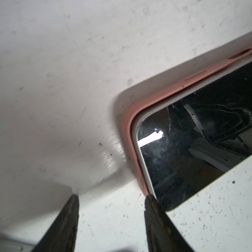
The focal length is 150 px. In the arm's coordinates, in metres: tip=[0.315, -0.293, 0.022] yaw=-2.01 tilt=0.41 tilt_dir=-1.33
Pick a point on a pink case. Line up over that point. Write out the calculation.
Pink case: at (129, 116)
Where the gripper would land: (105, 191)
Error right in the picture ≈ 0.012 m
Error up in the picture ≈ 0.051 m
Picture right, in the arm's axes = (cos(yaw), sin(yaw)) = (cos(-2.01), sin(-2.01)) = (-0.425, -0.905)
Picture up, in the arm's axes = (-sin(yaw), cos(yaw)) = (0.905, -0.425)
Move = error right × picture right + error up × picture up = 0.012 × (-0.425, -0.905) + 0.051 × (0.905, -0.425) = (0.041, -0.033) m
New position = tip + move = (0.315, -0.293) + (0.041, -0.033) = (0.356, -0.326) m
Distance to move = √(0.041² + (-0.033)²) = 0.053 m
Lined up already (within 0.02 m)? 0.053 ≥ 0.02, so no
